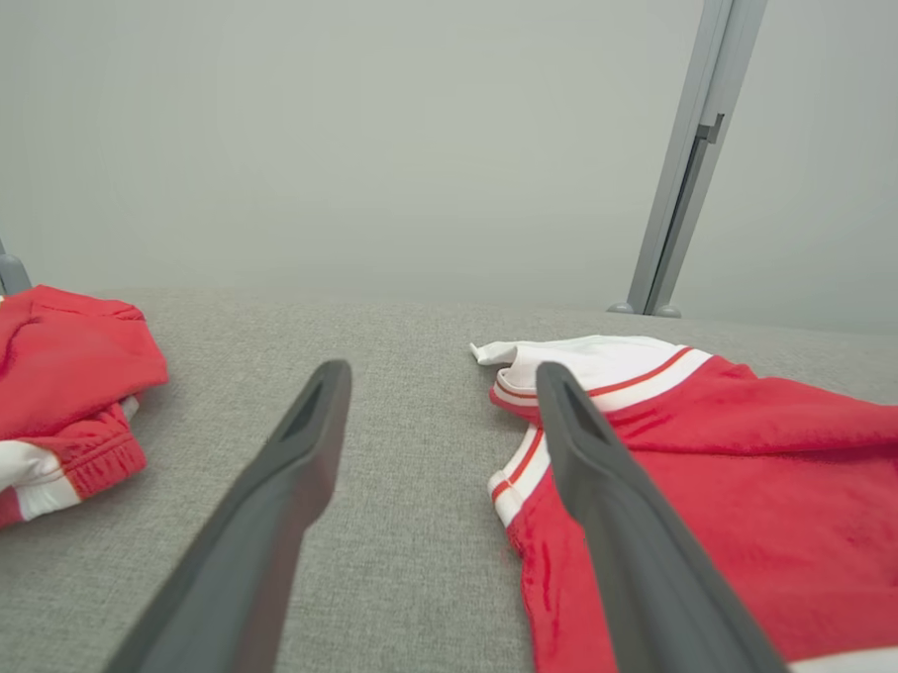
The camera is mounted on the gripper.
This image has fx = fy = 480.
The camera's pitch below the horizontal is 32°.
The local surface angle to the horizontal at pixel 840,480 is 12°.
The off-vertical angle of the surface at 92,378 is 74°.
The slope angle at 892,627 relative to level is 24°.
